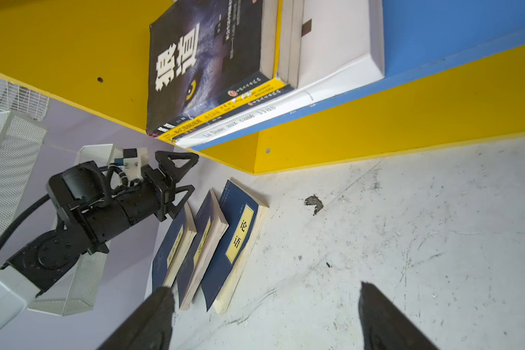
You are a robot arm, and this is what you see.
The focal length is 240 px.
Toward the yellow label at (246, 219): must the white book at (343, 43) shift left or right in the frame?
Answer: left
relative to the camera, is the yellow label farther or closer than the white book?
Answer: farther
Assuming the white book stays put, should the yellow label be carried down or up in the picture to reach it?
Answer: up
